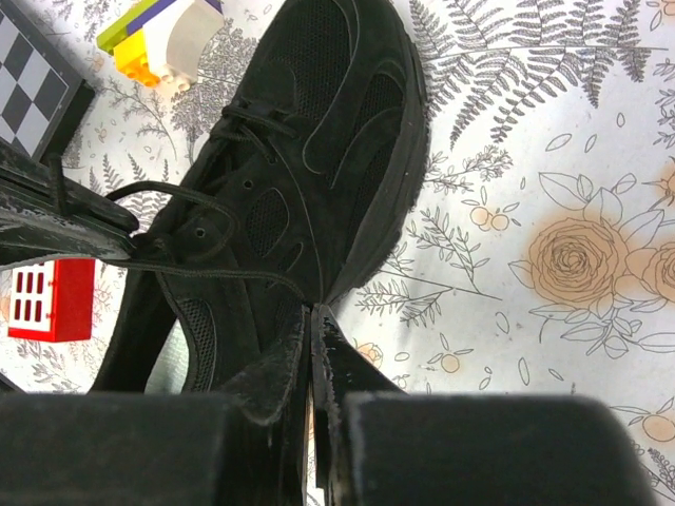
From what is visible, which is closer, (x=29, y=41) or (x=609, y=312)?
(x=609, y=312)

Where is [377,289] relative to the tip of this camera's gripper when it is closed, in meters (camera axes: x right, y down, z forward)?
(0.030, 0.000, 0.109)

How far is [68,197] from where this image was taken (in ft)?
0.505

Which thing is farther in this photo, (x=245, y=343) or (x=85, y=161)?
(x=85, y=161)

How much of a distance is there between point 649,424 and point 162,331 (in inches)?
9.12

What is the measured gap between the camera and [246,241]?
0.198 meters

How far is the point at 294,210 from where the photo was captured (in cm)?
20.7

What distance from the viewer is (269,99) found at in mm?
214

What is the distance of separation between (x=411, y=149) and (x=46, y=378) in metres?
0.364

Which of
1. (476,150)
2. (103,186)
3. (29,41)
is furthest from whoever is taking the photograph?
(29,41)

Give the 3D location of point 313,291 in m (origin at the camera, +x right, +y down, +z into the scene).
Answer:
(-0.012, 0.018, 0.218)

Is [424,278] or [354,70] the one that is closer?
[354,70]

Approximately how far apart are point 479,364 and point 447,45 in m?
0.171

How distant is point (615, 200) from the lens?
0.697ft

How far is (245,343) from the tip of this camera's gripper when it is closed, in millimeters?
66

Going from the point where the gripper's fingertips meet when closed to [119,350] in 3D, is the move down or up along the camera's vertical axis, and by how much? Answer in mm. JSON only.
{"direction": "down", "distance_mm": 28}

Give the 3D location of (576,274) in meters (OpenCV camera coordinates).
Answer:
(0.111, 0.010, 0.216)

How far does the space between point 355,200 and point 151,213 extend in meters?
0.194

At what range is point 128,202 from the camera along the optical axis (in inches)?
13.90

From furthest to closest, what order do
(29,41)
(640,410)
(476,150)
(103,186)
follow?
(29,41) → (103,186) → (476,150) → (640,410)

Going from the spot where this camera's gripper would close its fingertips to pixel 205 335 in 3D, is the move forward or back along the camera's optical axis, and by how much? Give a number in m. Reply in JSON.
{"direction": "forward", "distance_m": 0.046}

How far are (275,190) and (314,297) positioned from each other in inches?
2.17

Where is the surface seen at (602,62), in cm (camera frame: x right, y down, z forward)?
(12.4, -8.9, 21.9)

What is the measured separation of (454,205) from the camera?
244 mm

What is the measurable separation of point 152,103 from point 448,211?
0.815 feet

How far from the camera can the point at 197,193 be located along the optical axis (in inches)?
7.60

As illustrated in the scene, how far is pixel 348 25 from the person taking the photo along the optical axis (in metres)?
0.212
